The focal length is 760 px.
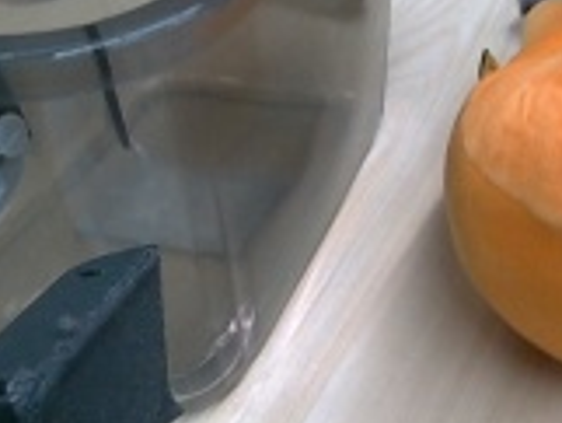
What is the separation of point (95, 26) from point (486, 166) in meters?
0.10

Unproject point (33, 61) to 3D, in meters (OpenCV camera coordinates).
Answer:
(-0.042, -0.026, 0.137)

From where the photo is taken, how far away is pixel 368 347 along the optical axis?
0.803 feet

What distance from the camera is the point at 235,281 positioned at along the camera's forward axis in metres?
0.21

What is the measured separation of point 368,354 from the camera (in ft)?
0.79

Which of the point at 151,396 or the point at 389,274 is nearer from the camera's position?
the point at 151,396

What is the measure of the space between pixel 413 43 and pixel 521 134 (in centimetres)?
23.7

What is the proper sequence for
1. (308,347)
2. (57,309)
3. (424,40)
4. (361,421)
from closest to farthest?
(57,309) → (361,421) → (308,347) → (424,40)

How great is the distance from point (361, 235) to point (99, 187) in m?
0.14

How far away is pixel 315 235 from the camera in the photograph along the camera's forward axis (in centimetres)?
27.6

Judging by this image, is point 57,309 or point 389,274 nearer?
point 57,309

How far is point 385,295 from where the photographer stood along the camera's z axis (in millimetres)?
262

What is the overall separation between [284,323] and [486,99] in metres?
0.10

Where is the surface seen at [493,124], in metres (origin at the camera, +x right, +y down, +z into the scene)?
(0.056, -0.023, 0.195)

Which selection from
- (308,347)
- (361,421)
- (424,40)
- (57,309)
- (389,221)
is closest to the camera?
(57,309)

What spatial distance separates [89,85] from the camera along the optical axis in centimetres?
14.1

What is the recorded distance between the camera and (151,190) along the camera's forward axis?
6.85 inches

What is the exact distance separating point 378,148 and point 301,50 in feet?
0.40

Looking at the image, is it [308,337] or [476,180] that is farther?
[308,337]

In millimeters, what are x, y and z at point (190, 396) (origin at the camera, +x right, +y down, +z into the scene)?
(-26, 54, 225)

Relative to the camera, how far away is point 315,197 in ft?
0.87

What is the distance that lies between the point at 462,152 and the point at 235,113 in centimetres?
6.4

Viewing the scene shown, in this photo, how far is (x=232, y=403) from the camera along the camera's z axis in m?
0.23
